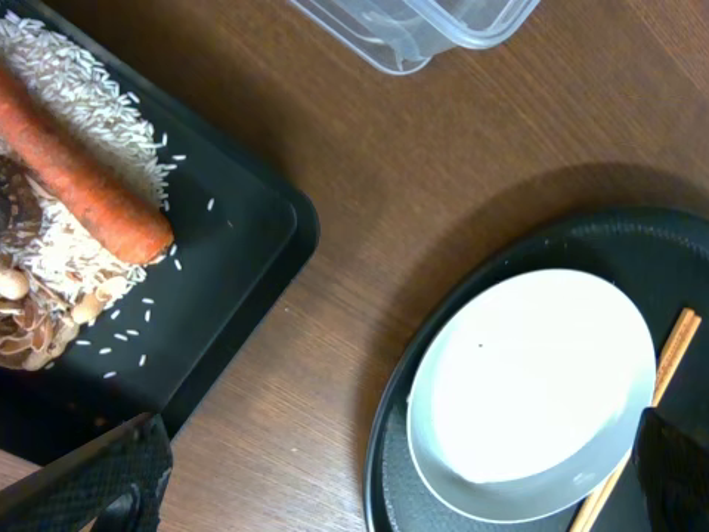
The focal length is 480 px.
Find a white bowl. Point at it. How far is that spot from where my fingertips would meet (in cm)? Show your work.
Where the fingertips would meet: at (401, 437), depth ≈ 9.5 cm
White bowl: at (533, 384), depth ≈ 34.3 cm
Forward = object depth - fingertip depth = 34.3 - 9.5 = 24.8 cm
Right of the fingertips ≈ 9.2 cm
Down from the fingertips ≈ 5.0 cm
Total distance = √(forward² + right² + down²) = √(24.8² + 9.2² + 5.0²) = 26.9 cm
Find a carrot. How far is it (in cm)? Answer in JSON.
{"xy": [124, 222], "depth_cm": 22.7}
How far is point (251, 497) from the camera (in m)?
0.31
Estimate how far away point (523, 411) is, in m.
0.35
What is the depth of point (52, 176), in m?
0.22
